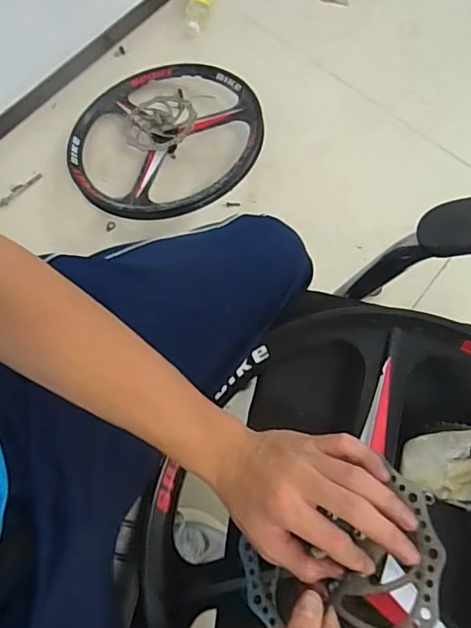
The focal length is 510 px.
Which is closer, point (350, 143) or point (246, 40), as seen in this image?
point (350, 143)

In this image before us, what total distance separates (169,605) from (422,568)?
251 mm

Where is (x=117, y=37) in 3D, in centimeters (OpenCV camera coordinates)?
(-28.8, -67.9, 122.8)

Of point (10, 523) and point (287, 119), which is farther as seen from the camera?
point (287, 119)

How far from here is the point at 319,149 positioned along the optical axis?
1118 millimetres

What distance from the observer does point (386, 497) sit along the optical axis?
0.349 meters

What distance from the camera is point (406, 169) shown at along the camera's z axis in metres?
1.048

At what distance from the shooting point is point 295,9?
1.262 meters

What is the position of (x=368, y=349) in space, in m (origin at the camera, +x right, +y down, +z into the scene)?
(0.129, 0.035, 0.493)

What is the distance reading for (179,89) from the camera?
3.751 feet

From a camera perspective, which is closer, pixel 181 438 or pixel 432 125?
pixel 181 438

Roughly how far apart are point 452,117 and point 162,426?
1118 millimetres

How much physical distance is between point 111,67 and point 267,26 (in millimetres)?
399

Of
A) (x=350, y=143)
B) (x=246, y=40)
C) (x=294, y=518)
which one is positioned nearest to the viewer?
(x=294, y=518)

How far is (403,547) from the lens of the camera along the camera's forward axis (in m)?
0.338

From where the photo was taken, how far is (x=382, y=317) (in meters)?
0.477

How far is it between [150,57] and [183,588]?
1149mm

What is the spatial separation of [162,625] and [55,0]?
1.038m

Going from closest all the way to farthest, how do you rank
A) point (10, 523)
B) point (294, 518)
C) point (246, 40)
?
point (294, 518)
point (10, 523)
point (246, 40)

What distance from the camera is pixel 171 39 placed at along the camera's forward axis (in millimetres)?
1217

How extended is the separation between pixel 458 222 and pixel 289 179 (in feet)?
2.501

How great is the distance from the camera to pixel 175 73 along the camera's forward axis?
3.780ft

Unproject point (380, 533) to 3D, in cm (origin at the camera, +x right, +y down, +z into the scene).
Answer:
(9.5, 14.3, 33.7)
